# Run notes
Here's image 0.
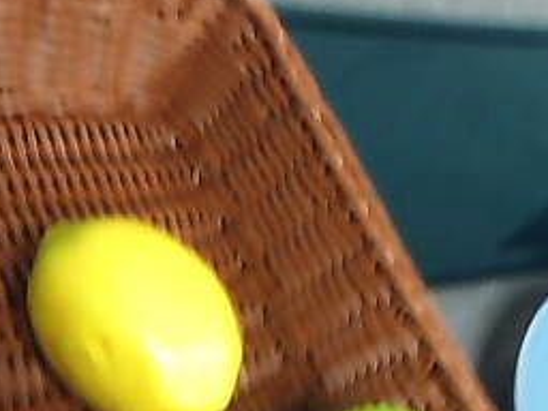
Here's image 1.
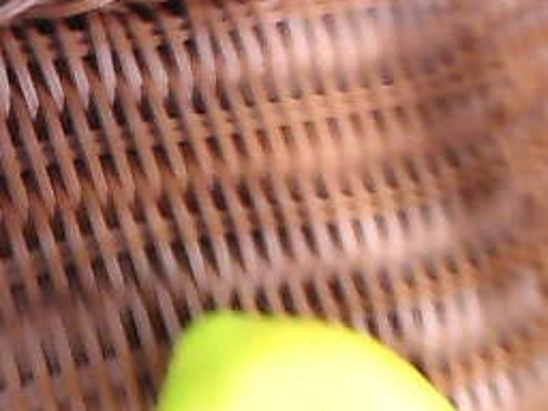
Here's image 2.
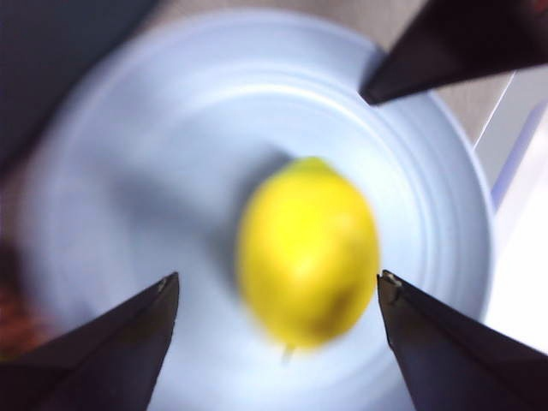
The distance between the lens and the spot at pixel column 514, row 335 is 261 millimetres.
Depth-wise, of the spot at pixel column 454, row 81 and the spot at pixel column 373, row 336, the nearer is the spot at pixel column 454, row 81.
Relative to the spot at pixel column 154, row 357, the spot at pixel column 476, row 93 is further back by 200 millimetres.
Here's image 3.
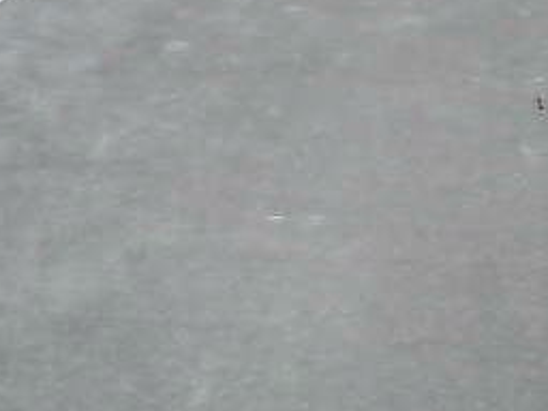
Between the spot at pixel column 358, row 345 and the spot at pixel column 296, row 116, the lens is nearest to the spot at pixel column 358, row 345.
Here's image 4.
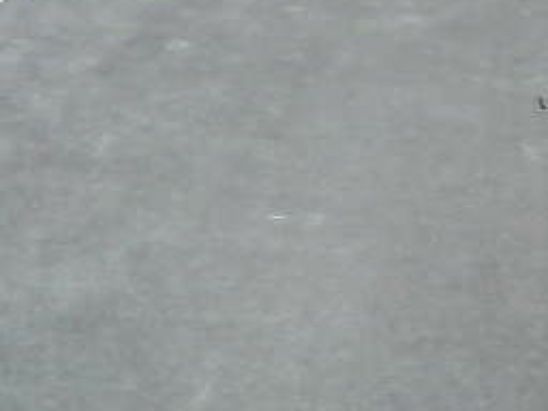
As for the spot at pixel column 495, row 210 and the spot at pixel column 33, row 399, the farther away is the spot at pixel column 495, row 210.
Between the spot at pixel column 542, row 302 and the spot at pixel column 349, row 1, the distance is 344 millimetres.
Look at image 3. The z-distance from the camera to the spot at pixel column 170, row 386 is 319 millimetres.
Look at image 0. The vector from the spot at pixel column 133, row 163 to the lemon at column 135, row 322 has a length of 119 millimetres.
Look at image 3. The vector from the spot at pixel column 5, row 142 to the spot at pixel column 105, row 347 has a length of 179 millimetres.
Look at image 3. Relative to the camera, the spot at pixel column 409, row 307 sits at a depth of 346 millimetres.
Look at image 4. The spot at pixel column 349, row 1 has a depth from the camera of 640 millimetres.
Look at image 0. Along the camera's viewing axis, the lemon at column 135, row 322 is 295 millimetres out.
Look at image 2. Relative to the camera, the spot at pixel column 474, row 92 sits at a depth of 301 millimetres.
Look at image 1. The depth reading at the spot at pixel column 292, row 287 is 216 millimetres.
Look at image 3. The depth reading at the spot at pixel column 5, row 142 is 485 millimetres.
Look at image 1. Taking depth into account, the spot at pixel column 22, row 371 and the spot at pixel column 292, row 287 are 58 millimetres apart.
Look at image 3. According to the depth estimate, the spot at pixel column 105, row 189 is 438 millimetres from the camera.
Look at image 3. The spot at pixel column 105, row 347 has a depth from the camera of 339 millimetres.
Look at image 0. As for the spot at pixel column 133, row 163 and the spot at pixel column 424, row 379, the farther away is the spot at pixel column 133, row 163.
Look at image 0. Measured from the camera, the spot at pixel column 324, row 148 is 375 millimetres away.
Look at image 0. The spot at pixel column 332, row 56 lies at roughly 495 millimetres from the camera.
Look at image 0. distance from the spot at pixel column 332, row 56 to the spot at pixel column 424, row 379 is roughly 207 millimetres
